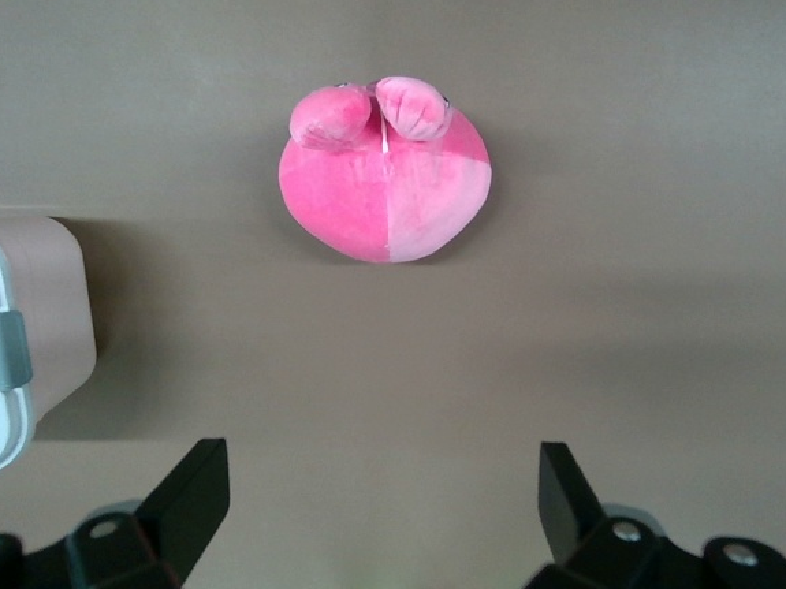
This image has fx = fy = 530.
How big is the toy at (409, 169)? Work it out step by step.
Actual size: about 18.1 cm
Edges: (279, 169), (490, 169)
Size in pixels = 490 - 279 = 211 px
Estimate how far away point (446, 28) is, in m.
0.512
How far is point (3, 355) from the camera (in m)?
0.426
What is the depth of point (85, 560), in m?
0.097
